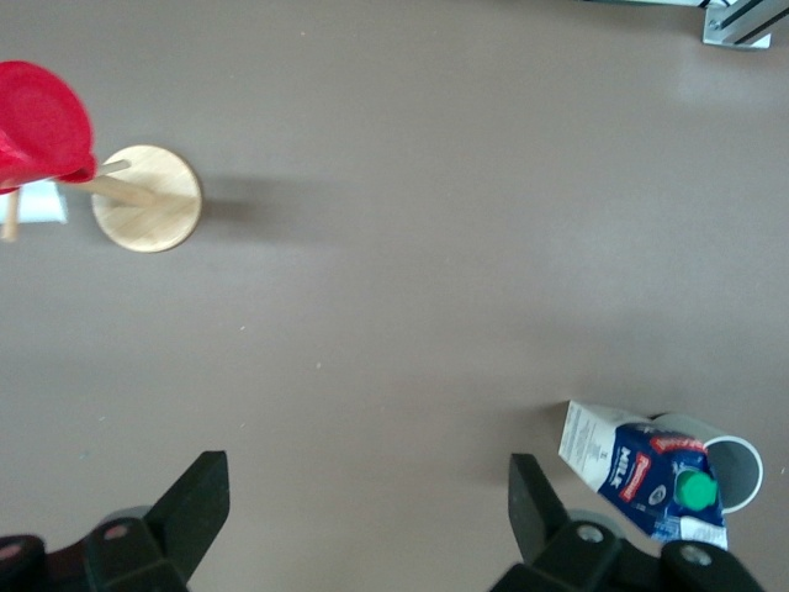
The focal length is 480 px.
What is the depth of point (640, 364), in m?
0.59
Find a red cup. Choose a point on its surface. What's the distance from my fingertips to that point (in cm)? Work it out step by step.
Where the fingertips would meet: pixel (368, 482), depth ≈ 16.4 cm
Red cup: pixel (44, 122), depth ≈ 28.9 cm
Ahead = object depth - fingertip depth = 28.9 - 16.4 = 12.5 cm
Right of the fingertips ≈ -20.5 cm
Down from the fingertips ≈ -17.1 cm
Distance = sqrt(ahead^2 + right^2 + down^2) = sqrt(12.5^2 + (-20.5)^2 + (-17.1)^2) = 29.5 cm
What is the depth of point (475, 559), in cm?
60.5
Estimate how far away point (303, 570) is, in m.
0.60
